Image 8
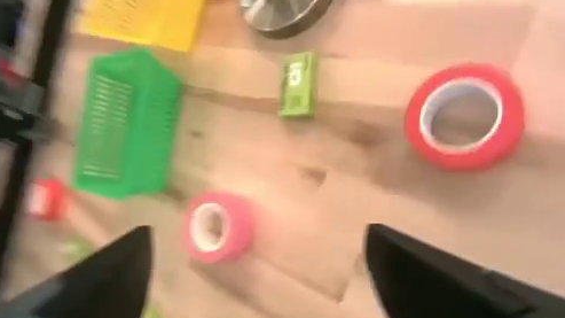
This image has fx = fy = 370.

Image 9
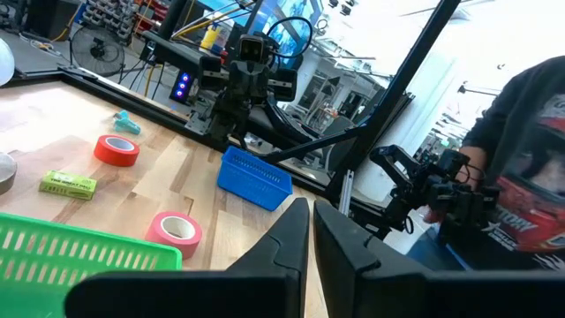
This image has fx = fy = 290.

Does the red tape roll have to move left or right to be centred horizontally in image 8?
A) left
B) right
A

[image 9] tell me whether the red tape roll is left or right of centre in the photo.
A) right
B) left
B

